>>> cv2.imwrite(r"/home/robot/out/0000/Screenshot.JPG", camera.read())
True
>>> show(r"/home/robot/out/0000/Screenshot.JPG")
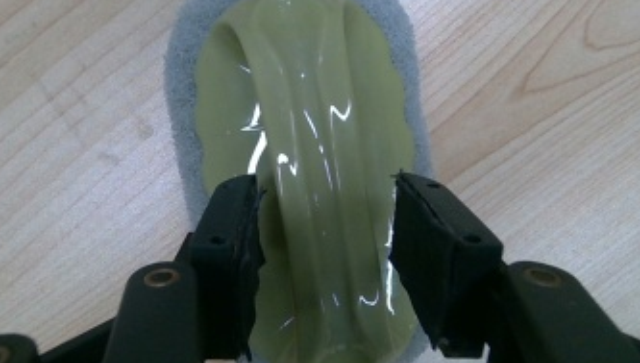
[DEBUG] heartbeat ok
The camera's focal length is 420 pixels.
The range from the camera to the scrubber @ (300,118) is 9.3 cm.
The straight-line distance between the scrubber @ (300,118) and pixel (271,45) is 1.7 cm.
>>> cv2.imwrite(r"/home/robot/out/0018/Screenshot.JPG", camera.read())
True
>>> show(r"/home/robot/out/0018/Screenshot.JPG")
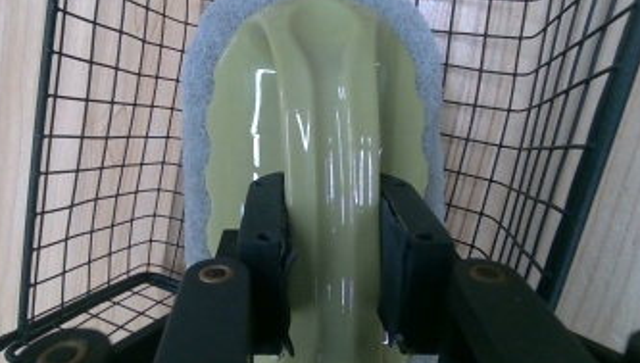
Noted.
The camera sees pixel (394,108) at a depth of 10.3 cm.
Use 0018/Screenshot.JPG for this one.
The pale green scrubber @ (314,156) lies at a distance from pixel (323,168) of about 0.3 cm.
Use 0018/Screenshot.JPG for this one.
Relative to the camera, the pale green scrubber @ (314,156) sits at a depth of 8.6 cm.
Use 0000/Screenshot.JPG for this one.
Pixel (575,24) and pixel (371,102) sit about 10.5 cm from each other.
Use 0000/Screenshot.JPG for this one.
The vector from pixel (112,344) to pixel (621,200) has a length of 17.6 cm.
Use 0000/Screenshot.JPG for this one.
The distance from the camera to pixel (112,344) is 5.4 cm.
